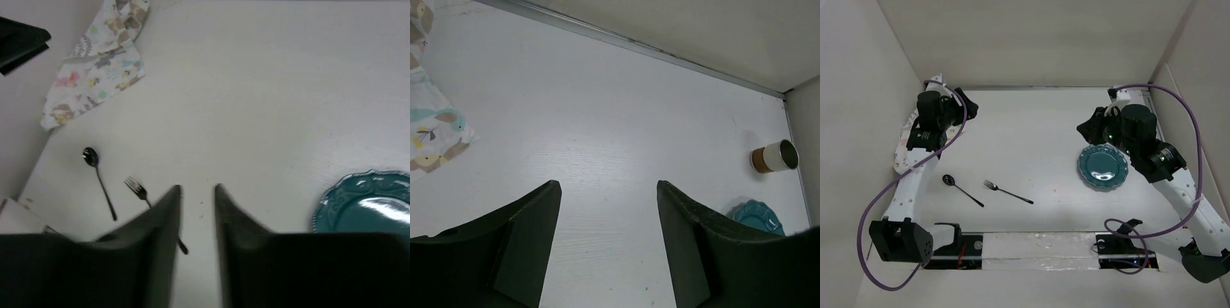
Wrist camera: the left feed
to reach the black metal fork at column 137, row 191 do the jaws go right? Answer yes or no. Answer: No
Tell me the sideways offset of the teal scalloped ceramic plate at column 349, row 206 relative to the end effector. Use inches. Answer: right: 9.2
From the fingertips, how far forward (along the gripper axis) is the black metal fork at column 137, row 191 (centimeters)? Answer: 22.0
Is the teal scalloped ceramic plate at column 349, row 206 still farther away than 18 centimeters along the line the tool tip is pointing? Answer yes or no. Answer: No
